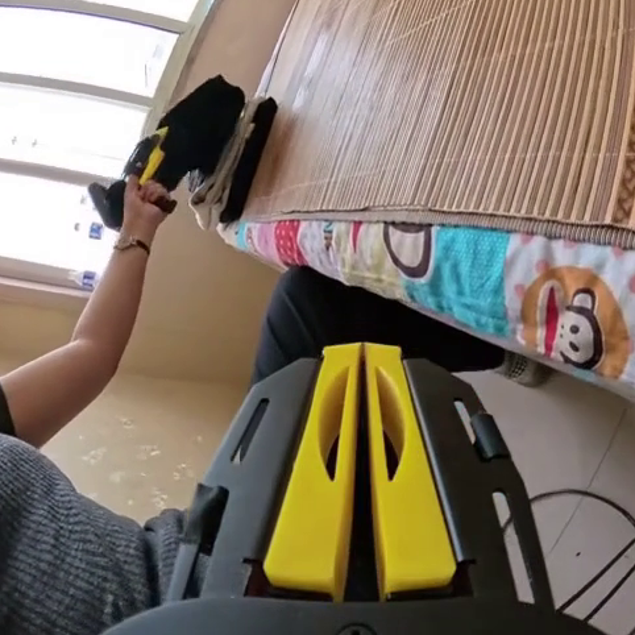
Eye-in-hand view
**Question:** How long would a straight line from the surface at (498, 248) to the surface at (584, 164) be? No need to be exact.
**Answer:** 0.08 meters

**Question:** Hey, which is nearer the camera, the surface at (588, 175) or the surface at (498, 248)?
**Answer:** The surface at (588, 175)

**Question:** Could you figure out which of the surface at (506, 423) and the surface at (179, 403) is farther away?
**Answer:** The surface at (179, 403)

